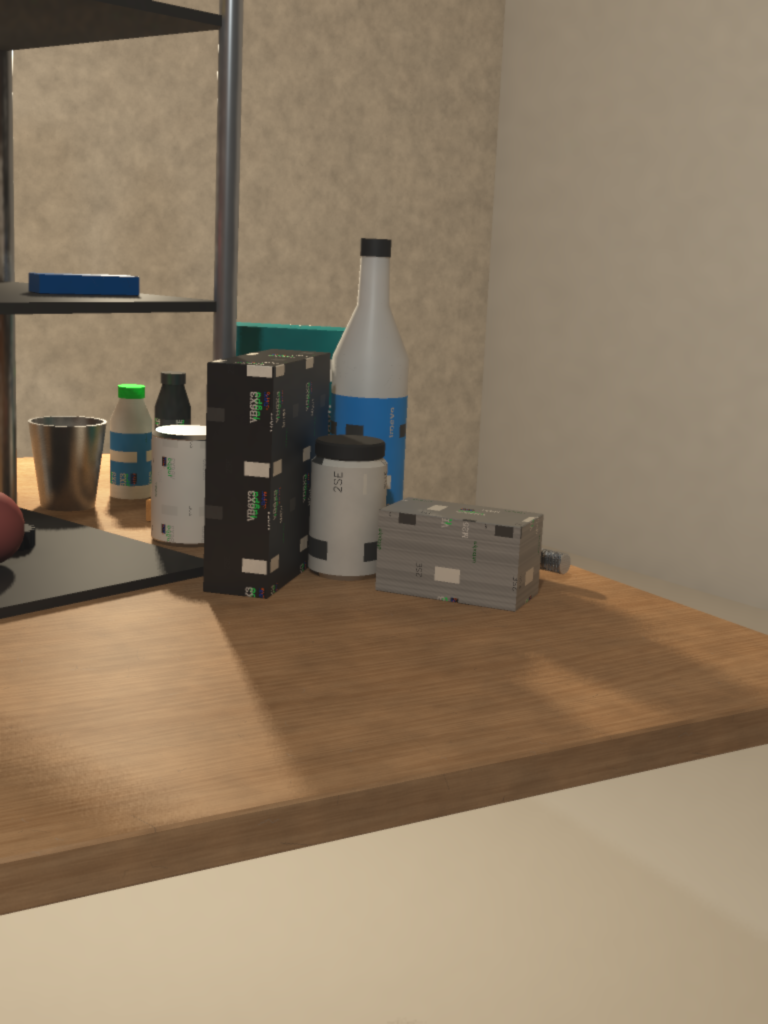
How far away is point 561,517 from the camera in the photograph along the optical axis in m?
4.954

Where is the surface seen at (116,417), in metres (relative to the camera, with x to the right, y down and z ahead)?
(-0.301, -0.106, 1.483)

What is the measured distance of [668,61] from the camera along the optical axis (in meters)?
4.371

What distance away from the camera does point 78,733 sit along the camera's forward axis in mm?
795

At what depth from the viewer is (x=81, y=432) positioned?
1394 mm

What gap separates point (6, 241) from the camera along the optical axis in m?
1.335

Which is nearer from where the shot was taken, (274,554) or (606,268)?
(274,554)

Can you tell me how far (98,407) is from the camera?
13.951ft

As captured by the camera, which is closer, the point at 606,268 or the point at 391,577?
the point at 391,577

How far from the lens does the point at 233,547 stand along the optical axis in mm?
1107

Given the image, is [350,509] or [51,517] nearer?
[350,509]

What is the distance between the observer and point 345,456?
3.789 feet

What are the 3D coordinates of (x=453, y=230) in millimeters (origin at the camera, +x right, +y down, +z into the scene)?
(264, -1068, 5005)

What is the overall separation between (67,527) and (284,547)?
0.907 feet

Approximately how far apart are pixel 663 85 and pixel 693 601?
67.64 inches

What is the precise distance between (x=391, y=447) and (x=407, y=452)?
3781mm

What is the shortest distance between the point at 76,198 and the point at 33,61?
1.352 ft

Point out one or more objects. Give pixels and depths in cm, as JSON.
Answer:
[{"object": "box", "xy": [261, 467], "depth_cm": 108.8}, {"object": "block", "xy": [83, 284], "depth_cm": 113.8}]
